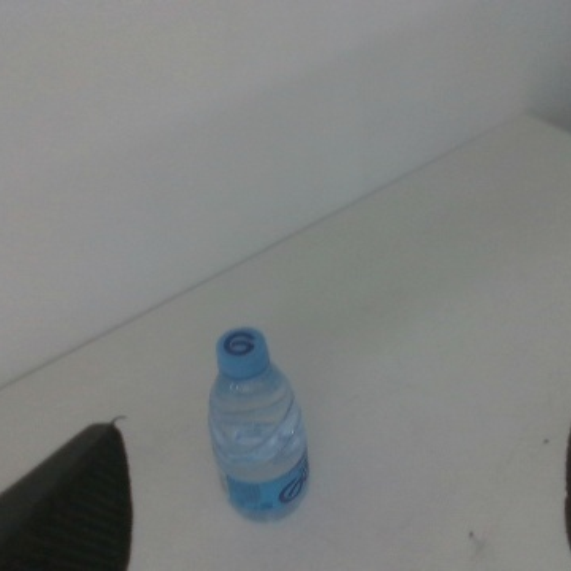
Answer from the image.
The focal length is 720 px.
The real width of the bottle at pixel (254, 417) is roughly 6 cm.
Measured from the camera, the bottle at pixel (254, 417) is 46 cm away.
